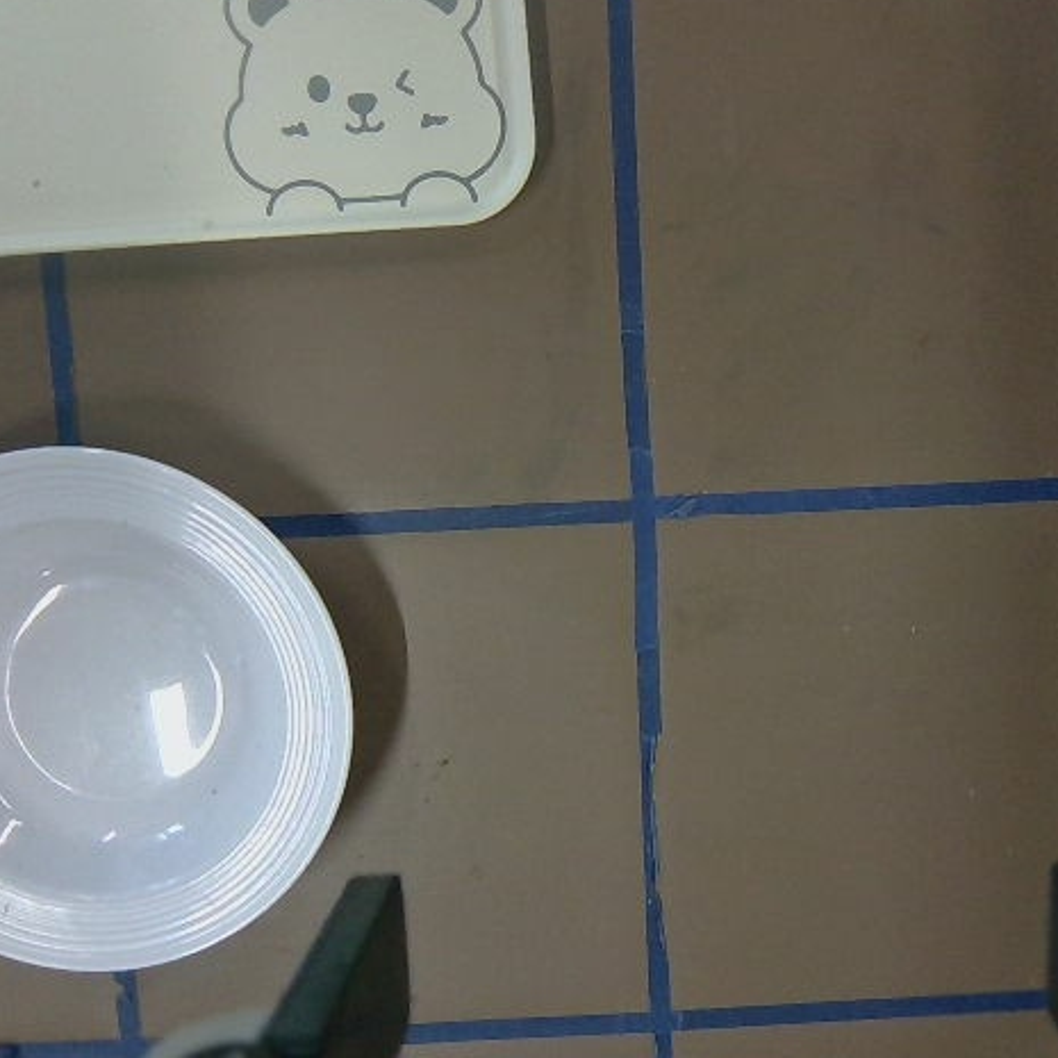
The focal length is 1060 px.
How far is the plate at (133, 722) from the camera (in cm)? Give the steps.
Physical span ≈ 22.2 cm
Edge pixels: (130, 456), (130, 968)
Span in the image = 968 − 456 = 512 px
Depth = focal length × physical span ÷ span in the image = 1060 × 22.2 ÷ 512 = 46.0 cm
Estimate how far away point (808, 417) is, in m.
0.464
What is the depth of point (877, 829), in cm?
48.8
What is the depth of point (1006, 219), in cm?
45.5
